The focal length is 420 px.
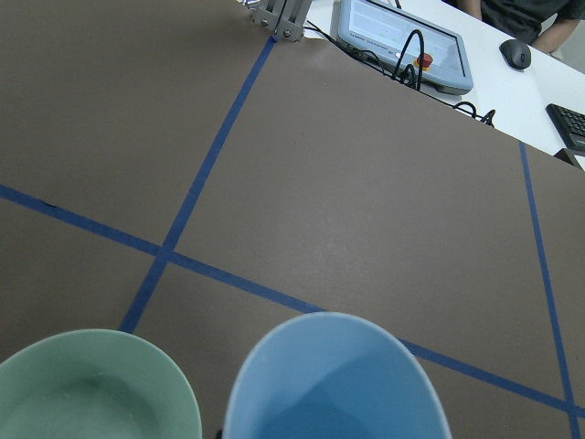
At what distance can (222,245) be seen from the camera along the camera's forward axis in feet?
1.173

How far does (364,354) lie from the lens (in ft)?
0.564

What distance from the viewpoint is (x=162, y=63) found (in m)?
0.461

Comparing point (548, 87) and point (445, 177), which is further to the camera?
point (548, 87)

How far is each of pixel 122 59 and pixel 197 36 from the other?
4.22 inches

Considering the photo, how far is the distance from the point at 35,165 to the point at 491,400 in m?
0.429

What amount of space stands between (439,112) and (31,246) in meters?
0.523

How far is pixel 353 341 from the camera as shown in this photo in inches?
6.74

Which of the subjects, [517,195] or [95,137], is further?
[517,195]

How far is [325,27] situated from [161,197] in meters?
0.603

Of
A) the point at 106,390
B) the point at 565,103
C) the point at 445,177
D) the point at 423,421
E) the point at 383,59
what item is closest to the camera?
the point at 423,421

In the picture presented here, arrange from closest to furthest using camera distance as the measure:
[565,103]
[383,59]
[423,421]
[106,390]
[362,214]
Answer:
[423,421], [106,390], [362,214], [383,59], [565,103]

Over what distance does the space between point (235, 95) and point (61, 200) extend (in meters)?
0.221

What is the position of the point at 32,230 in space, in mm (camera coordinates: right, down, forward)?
(-192, 10, 310)

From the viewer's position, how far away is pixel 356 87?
0.564 meters

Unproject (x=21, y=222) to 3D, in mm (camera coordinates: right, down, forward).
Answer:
(-200, 4, 311)

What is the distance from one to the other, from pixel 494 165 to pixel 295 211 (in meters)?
0.324

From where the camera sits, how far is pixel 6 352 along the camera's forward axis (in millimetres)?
261

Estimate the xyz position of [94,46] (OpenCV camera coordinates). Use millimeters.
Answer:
(-208, -180, 441)

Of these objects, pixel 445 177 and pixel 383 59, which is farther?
pixel 383 59

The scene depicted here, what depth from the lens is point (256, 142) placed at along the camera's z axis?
442mm

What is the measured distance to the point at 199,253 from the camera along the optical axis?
0.346m

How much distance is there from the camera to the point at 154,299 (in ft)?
1.024
